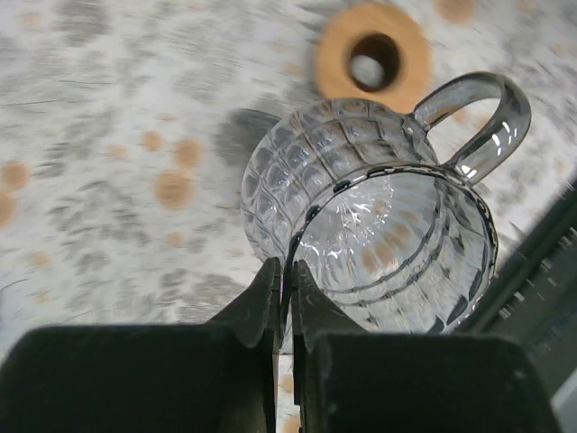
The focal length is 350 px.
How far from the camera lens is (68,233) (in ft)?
1.192

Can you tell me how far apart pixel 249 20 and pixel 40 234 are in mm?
312

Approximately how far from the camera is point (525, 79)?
1.291ft

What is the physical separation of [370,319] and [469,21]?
1.262 ft

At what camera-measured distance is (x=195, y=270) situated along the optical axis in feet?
1.236

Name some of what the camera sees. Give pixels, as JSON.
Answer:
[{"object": "dripper", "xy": [361, 180]}]

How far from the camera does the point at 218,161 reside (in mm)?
371

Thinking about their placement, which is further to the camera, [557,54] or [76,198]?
[557,54]

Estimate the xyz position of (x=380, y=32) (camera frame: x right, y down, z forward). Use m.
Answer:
(0.091, -0.188, 0.350)

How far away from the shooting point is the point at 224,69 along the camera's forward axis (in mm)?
366

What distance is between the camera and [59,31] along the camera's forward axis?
0.350 m

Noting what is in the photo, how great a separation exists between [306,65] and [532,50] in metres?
0.258

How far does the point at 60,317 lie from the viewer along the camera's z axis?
368 millimetres

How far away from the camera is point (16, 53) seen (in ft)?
1.143

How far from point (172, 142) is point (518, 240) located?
0.405 meters

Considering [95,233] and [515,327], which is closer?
[95,233]

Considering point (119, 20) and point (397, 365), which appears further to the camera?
point (119, 20)

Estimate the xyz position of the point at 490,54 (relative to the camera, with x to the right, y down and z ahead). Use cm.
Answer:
(22.4, -18.4, 38.8)
